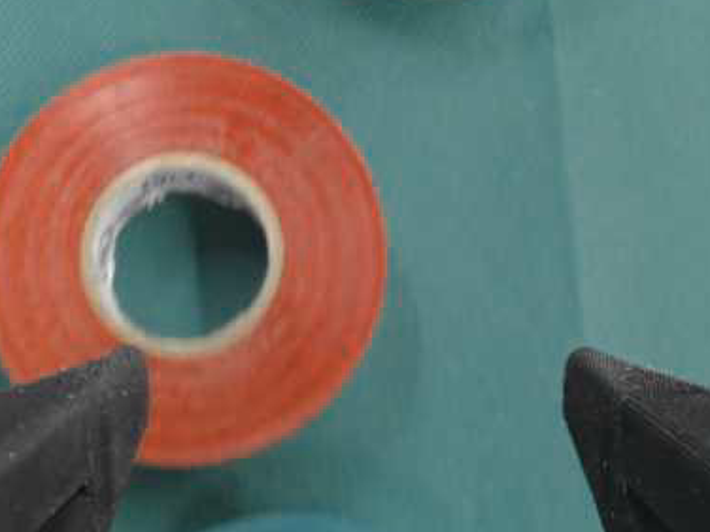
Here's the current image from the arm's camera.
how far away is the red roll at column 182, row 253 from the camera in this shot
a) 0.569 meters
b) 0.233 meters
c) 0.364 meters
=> b
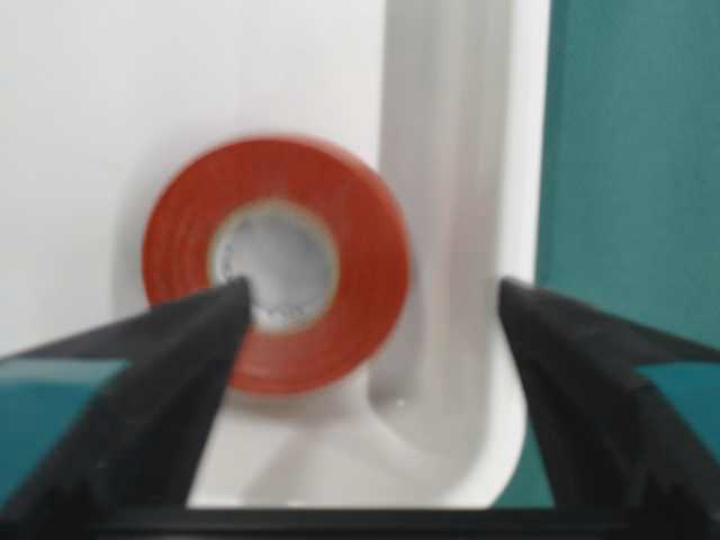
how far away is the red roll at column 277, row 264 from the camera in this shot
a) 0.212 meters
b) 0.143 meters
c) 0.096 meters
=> a
